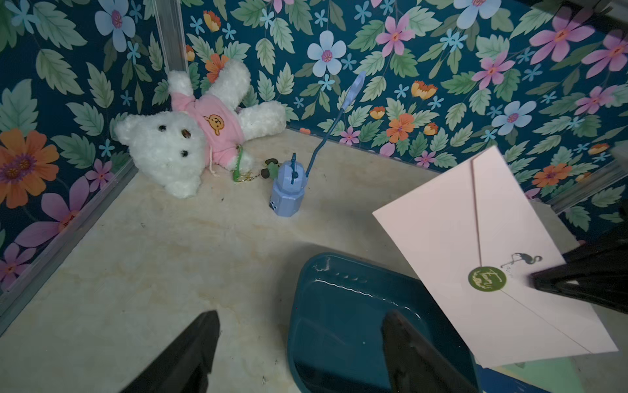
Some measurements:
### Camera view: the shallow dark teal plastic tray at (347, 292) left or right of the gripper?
right

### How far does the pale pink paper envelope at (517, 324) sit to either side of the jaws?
right 22.1 cm

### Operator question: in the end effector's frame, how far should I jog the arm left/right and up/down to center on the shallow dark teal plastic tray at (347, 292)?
right 7.2 cm, down 20.7 cm

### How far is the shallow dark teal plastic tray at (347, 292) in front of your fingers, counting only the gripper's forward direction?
19.5 cm

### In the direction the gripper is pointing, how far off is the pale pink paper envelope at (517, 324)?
8.5 cm

